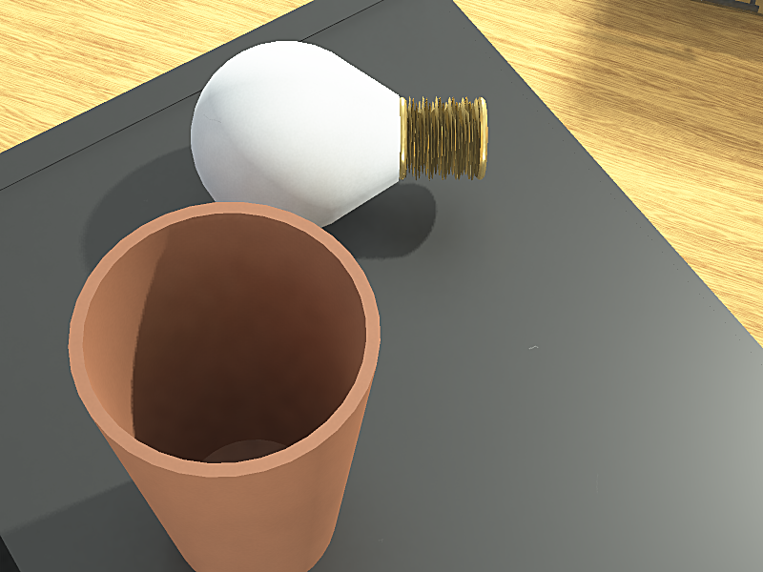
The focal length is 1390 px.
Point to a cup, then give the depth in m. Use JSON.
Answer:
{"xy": [231, 377], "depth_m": 0.369}

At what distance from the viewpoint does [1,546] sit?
534 mm

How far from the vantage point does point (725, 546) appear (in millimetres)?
390

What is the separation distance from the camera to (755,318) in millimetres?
1851

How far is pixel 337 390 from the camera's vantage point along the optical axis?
0.34 meters

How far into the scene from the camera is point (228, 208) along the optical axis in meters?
0.31

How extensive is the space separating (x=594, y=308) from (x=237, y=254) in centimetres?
14.3

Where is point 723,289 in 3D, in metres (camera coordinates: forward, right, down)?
(1.872, 0.462, 0.005)

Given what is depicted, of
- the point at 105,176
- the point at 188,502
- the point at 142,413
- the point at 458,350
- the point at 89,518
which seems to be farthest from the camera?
the point at 105,176

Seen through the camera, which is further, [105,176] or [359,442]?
[105,176]

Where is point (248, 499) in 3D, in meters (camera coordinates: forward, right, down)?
(0.297, -0.029, 0.046)

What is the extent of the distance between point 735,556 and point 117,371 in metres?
0.18

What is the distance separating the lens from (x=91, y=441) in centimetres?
40.1

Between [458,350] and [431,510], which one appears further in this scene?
[458,350]

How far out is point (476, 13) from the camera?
6.896 feet

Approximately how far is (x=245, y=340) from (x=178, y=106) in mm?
133

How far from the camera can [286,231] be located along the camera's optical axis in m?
0.31

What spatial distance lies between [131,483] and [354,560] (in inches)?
2.66
